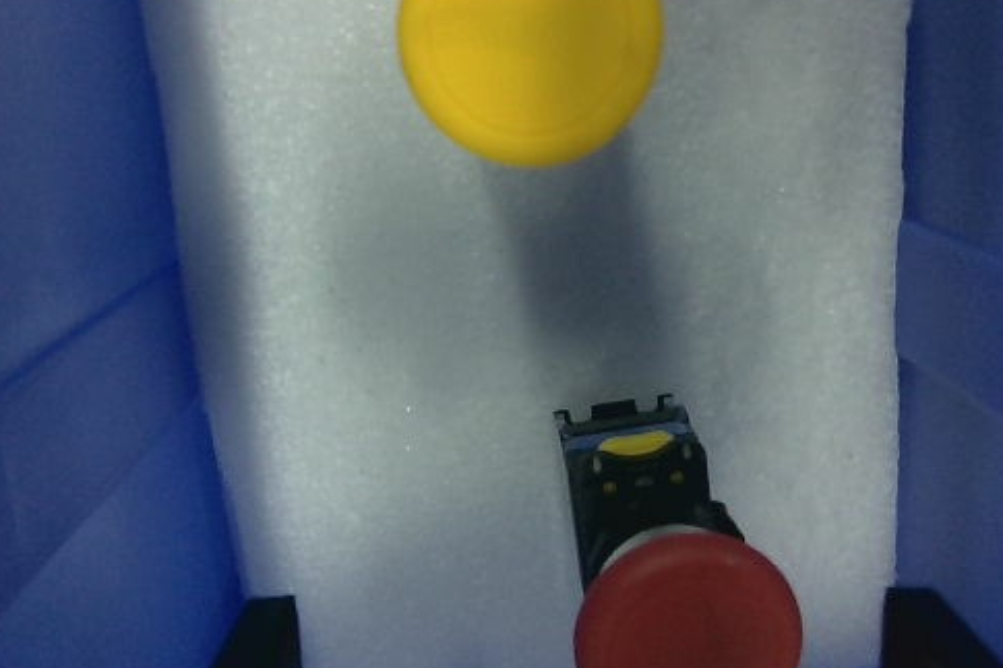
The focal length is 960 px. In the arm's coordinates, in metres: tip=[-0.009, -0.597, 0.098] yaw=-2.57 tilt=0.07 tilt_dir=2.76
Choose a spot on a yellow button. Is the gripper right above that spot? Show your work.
Yellow button: pixel (532, 15)
Going straight down, the gripper lands at: (582, 616)
Offset right in the picture ≈ -0.007 m
Offset up in the picture ≈ 0.097 m
Picture right, in the arm's axes = (cos(yaw), sin(yaw)) = (cos(-2.57), sin(-2.57)) = (-0.841, -0.541)
Picture up, in the arm's axes = (-sin(yaw), cos(yaw)) = (0.541, -0.841)
Move = offset right × picture right + offset up × picture up = -0.007 × (-0.841, -0.541) + 0.097 × (0.541, -0.841) = (0.058, -0.078) m
Target = tip + move = (-0.009, -0.597) + (0.058, -0.078) = (0.049, -0.675) m
Distance to move = √(0.058² + (-0.078)²) = 0.097 m
Lined up (within 0.02 m)? 0.097 ≥ 0.02, so no
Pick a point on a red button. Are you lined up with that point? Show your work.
Red button: pixel (689, 625)
Going straight down, the gripper lands at: (582, 616)
Offset right in the picture ≈ 0.017 m
Offset up in the picture ≈ -0.001 m
Picture right, in the arm's axes = (cos(yaw), sin(yaw)) = (cos(-2.57), sin(-2.57)) = (-0.841, -0.541)
Picture up, in the arm's axes = (-sin(yaw), cos(yaw)) = (0.541, -0.841)
Move = offset right × picture right + offset up × picture up = 0.017 × (-0.841, -0.541) + (-0.001) × (0.541, -0.841) = (-0.015, -0.008) m
Target = tip + move = (-0.009, -0.597) + (-0.015, -0.008) = (-0.024, -0.605) m
Distance to move = √((-0.015)² + (-0.008)²) = 0.017 m
Lined up (within 0.02 m)? 0.017 < 0.02, so yes
